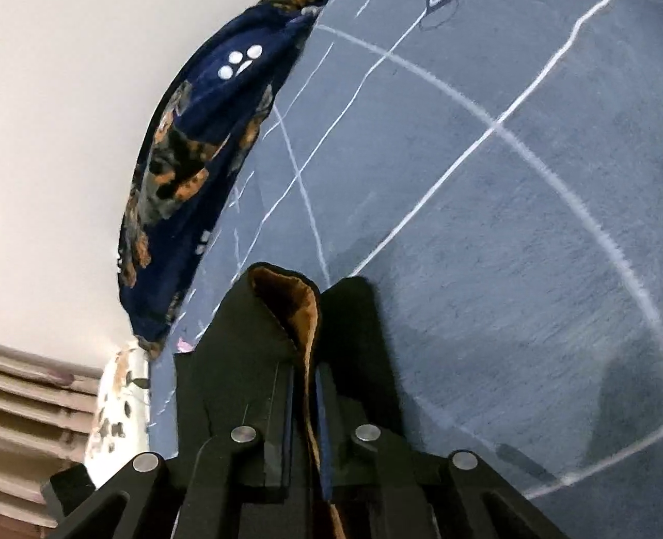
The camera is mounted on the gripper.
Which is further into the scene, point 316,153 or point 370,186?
point 316,153
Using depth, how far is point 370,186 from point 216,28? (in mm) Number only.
461
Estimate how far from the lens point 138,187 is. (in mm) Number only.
528
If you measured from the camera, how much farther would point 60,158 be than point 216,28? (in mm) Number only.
66
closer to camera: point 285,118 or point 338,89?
point 338,89
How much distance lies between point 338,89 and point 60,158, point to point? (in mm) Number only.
610
